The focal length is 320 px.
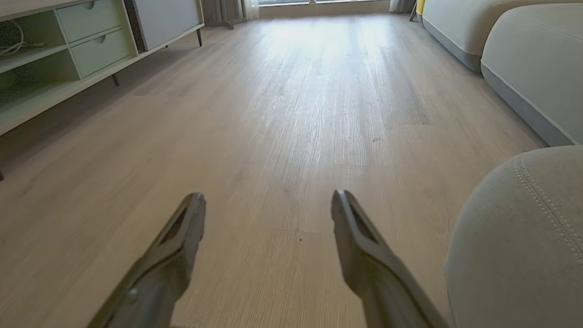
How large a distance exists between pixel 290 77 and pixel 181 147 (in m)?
0.832

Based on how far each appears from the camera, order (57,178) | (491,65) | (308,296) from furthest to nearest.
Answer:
1. (491,65)
2. (57,178)
3. (308,296)

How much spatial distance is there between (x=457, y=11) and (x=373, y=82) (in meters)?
0.611

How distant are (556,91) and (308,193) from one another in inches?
29.96

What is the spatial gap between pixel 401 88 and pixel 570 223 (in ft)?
4.253

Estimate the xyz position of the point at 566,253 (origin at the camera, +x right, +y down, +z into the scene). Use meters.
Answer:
(0.246, 0.080, 0.301)

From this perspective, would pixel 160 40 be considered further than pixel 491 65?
Yes

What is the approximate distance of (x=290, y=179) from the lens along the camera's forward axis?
0.970 metres

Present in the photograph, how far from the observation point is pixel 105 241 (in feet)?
2.572

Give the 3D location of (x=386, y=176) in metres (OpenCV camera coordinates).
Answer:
(0.279, 0.036, 0.964)

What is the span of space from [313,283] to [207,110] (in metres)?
1.005

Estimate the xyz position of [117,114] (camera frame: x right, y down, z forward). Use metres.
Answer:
(-0.845, -0.242, 1.466)

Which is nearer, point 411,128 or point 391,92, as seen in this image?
point 411,128

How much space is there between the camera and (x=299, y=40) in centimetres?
249.0

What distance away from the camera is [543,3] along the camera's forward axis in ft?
4.438

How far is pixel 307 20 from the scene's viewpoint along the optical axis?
10.257 ft

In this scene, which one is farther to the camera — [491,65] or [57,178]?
[491,65]

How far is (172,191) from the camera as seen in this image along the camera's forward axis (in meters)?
0.942

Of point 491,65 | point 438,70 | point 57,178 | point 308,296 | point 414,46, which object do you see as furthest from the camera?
point 414,46

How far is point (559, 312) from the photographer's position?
285 millimetres

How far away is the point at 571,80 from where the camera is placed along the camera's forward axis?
0.873m

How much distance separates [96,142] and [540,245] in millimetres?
1395

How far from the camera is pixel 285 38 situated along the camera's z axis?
8.398ft
